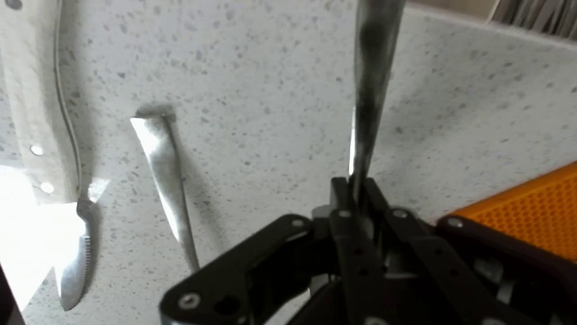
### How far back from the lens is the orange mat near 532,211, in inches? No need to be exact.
around 8 inches

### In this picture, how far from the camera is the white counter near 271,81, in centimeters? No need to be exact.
around 16 centimeters

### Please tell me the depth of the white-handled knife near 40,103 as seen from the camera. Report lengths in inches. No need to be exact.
around 6 inches

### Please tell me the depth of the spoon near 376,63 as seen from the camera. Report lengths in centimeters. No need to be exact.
around 14 centimeters

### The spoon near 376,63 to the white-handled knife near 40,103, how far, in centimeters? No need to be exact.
around 15 centimeters

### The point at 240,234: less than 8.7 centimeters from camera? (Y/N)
N

